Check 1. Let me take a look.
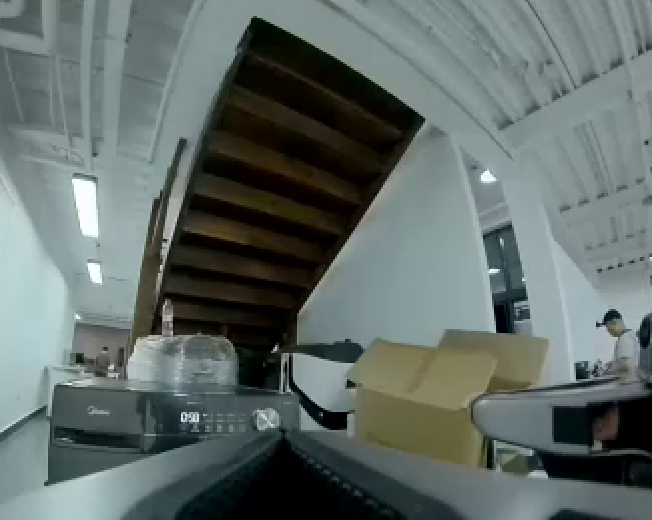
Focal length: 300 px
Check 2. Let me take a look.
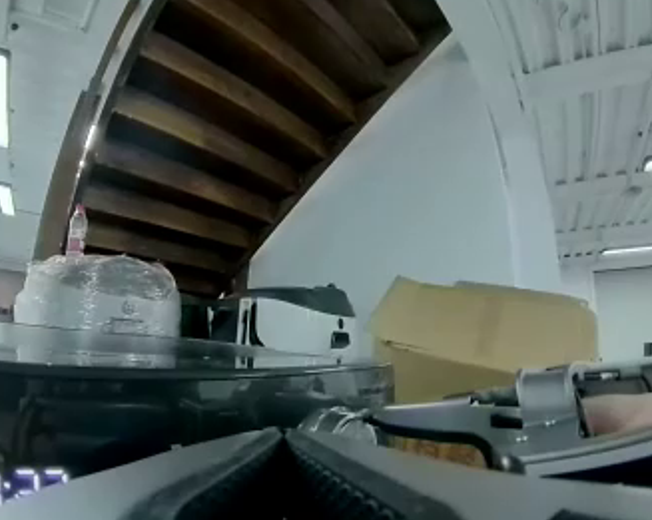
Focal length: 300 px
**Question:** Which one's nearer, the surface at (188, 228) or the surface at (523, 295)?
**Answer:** surface at (523, 295)

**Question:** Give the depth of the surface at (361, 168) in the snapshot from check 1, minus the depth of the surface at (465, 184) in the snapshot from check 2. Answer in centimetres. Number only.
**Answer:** 64.6

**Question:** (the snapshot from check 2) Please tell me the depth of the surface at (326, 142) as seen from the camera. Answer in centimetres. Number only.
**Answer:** 181.0

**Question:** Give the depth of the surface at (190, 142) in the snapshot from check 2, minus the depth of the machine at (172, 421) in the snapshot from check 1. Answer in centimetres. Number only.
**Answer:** 80.3

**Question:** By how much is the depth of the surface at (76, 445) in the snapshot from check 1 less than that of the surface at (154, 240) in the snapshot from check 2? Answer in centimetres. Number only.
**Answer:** 133.7

